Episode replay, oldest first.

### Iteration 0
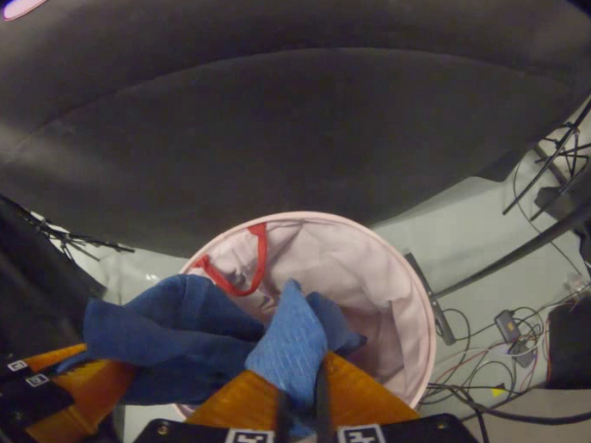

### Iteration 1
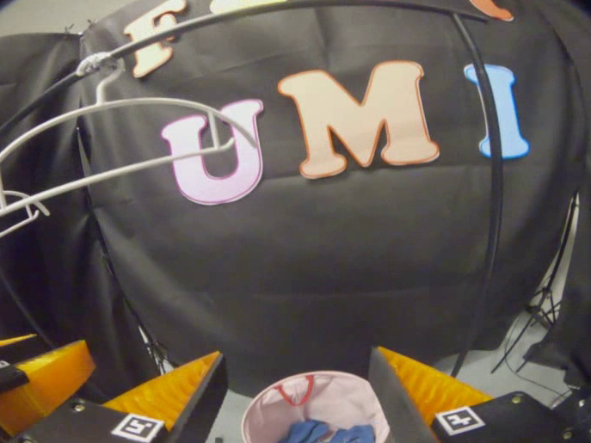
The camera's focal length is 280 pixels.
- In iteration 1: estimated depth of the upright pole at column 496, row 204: 30.7 cm.
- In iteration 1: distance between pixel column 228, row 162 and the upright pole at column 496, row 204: 60.6 cm.
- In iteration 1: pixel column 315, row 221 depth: 69.1 cm.
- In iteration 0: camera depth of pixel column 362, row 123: 41.5 cm.
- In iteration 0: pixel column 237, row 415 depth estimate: 7.5 cm.
